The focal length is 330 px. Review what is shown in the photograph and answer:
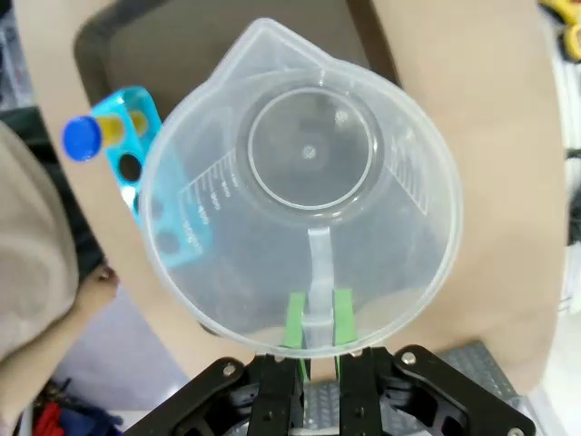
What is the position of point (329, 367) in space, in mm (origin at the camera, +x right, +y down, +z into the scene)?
(52, 205, 439)

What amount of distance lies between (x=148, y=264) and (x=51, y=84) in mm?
257

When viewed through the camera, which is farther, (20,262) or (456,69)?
(20,262)

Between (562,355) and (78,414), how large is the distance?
319.5 cm

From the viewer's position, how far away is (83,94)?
0.297 metres

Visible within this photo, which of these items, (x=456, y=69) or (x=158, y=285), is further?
(x=158, y=285)

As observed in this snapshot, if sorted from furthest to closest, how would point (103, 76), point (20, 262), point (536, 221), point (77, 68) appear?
point (536, 221), point (20, 262), point (103, 76), point (77, 68)

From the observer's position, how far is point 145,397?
1.924 m

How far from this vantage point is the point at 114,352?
1748 mm

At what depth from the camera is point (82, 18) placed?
0.261 m

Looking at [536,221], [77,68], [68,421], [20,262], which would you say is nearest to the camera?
[77,68]

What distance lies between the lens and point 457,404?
7.3 centimetres

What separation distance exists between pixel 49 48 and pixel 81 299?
1.268 ft

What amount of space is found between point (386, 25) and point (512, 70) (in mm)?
151

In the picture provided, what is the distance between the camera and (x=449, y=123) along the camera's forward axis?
304 mm

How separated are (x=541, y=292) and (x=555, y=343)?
4.914 feet

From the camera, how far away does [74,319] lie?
1.437 feet

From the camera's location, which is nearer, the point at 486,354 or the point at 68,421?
the point at 486,354

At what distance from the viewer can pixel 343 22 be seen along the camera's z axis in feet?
0.873

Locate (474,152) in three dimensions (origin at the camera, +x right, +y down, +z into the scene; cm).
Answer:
(19.6, -7.7, 31.5)

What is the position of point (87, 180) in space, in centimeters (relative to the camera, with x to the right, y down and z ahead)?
(-24.3, -5.1, 33.6)

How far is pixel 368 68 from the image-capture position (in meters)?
0.283

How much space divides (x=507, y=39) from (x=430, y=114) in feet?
0.440
